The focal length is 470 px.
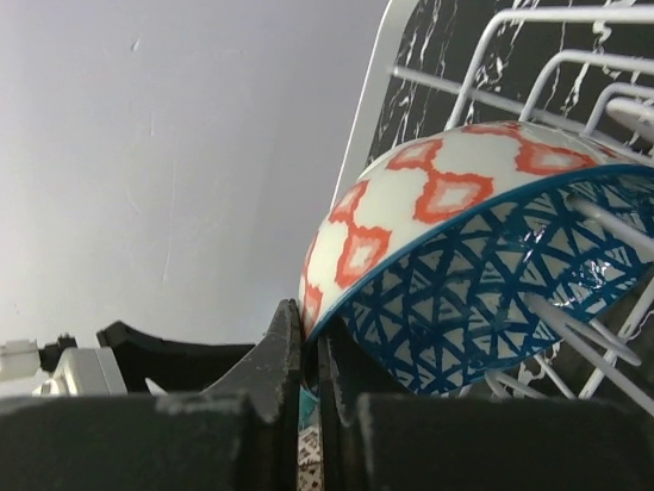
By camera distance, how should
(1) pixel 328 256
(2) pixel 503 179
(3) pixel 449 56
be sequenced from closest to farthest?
(2) pixel 503 179 → (1) pixel 328 256 → (3) pixel 449 56

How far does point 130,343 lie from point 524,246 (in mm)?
258

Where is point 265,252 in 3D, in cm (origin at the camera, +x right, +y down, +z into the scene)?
(-8.8, 0.9, 66.2)

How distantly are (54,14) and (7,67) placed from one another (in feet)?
0.264

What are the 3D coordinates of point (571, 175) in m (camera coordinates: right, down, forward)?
(0.049, -0.014, 0.094)

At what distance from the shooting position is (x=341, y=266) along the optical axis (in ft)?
0.362

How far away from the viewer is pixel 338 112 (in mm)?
580

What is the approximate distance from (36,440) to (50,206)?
0.648m

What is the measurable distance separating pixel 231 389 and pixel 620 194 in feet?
0.411

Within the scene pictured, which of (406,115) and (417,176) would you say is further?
(406,115)

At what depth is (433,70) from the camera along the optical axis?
405mm

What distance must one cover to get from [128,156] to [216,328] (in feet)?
0.948

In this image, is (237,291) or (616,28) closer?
(616,28)

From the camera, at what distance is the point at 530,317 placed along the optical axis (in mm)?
174

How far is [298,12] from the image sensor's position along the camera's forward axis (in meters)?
0.521

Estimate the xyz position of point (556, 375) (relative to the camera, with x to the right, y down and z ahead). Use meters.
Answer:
(0.108, 0.061, 0.220)

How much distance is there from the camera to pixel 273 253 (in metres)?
0.665

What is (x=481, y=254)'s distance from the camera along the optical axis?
0.550 ft

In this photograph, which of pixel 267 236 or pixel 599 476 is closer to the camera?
pixel 599 476

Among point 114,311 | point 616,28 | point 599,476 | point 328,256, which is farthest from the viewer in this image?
point 114,311

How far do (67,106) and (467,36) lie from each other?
44.5cm

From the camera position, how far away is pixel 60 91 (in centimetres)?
52.1

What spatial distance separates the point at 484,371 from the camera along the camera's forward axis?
0.582ft
